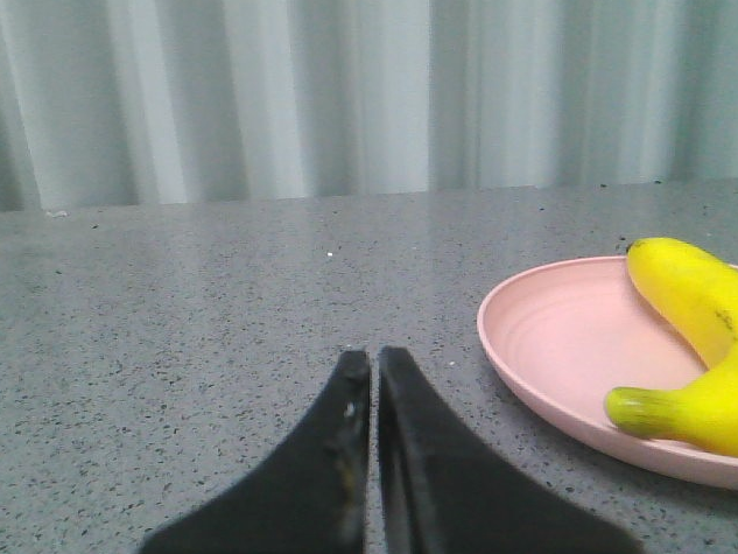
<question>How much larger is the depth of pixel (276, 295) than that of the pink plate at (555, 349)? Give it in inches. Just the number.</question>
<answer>3.9</answer>
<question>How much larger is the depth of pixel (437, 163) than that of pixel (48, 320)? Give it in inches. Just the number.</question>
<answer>11.4</answer>
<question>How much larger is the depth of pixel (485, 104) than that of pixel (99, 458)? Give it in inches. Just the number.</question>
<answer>16.2</answer>
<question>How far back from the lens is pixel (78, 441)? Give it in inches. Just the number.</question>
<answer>10.8</answer>
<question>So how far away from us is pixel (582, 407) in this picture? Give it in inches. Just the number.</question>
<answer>10.9</answer>
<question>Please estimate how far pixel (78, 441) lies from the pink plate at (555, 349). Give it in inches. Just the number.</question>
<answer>9.8</answer>
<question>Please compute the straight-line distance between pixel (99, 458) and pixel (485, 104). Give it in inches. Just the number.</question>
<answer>22.2</answer>
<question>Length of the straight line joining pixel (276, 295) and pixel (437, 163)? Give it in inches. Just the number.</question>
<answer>13.4</answer>
